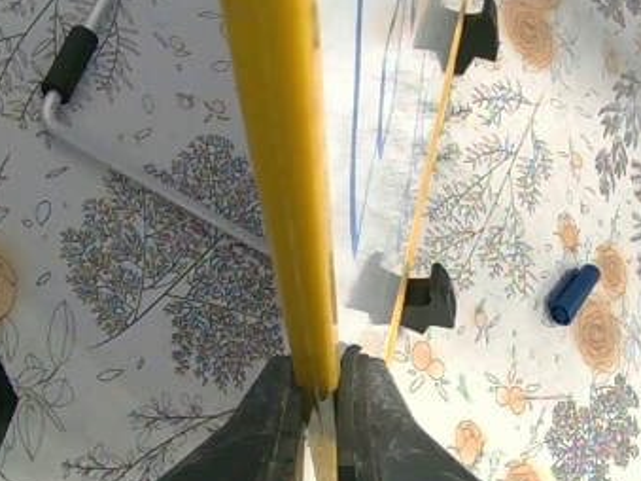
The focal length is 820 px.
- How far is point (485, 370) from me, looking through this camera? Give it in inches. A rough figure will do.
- 14 inches
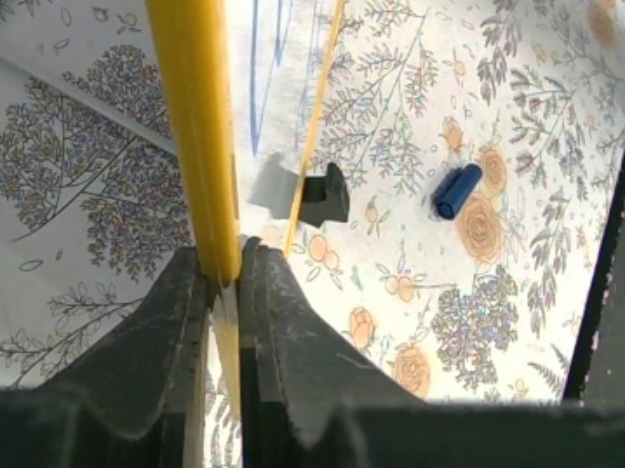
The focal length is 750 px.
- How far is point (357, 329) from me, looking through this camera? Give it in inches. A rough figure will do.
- 14 inches
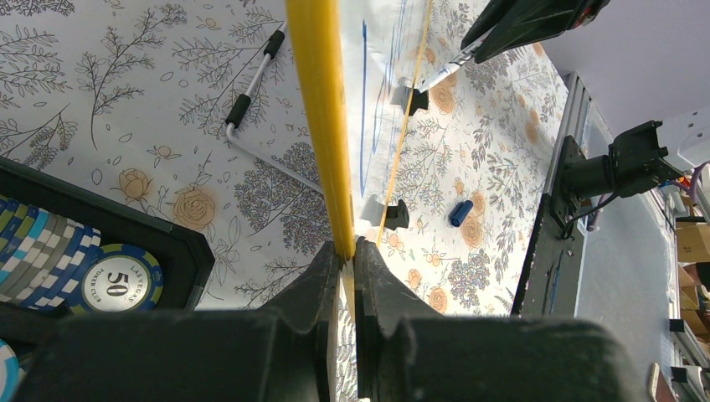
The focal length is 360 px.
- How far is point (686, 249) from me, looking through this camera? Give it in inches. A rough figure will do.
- 71 inches
